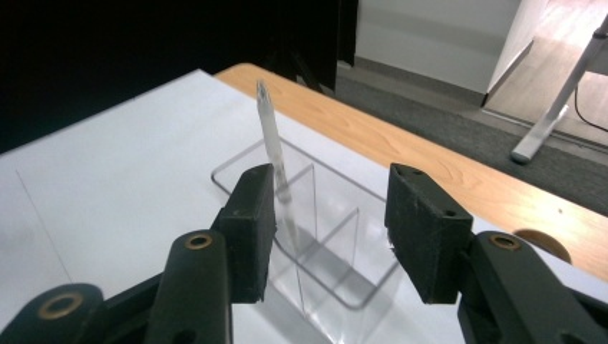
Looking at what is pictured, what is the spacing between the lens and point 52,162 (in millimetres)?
392

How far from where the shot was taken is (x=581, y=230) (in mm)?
302

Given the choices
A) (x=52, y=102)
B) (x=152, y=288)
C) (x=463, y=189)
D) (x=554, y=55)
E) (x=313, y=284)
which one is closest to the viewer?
(x=152, y=288)

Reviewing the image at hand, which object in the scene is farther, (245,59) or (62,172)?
(245,59)

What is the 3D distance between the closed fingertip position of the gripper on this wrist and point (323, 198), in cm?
11.9

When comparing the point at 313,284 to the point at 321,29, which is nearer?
the point at 313,284

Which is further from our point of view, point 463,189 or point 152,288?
point 463,189

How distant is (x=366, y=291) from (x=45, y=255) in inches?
11.78

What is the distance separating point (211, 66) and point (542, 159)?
1342 mm

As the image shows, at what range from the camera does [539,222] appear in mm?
311

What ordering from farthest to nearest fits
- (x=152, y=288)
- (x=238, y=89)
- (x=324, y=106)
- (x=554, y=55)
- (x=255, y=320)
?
(x=554, y=55) → (x=238, y=89) → (x=324, y=106) → (x=255, y=320) → (x=152, y=288)

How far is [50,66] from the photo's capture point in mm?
747

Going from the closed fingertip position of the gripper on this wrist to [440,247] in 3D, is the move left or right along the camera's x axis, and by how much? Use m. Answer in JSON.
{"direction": "right", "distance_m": 0.023}

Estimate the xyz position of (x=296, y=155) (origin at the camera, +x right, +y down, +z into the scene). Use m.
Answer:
(-0.005, -0.012, 0.228)

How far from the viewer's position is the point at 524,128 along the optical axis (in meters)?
1.392

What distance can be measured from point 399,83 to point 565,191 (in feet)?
3.018

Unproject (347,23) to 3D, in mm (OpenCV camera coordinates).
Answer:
(244, -813, 1707)

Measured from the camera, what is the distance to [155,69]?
969 millimetres

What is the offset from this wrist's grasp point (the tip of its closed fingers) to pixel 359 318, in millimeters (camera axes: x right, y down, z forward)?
(20, 71, 50)

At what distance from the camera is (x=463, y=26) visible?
4.485ft

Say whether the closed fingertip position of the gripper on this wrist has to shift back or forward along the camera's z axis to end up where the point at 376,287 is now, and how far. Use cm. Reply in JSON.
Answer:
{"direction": "forward", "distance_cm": 5.2}

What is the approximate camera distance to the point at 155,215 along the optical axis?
32.2 cm

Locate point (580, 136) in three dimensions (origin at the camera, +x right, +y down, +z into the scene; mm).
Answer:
(1176, -147, 1315)

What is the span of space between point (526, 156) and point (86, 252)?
141.1 centimetres

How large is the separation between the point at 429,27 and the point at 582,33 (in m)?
1.374

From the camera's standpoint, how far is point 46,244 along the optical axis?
30.3cm

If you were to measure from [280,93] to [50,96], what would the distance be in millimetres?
647
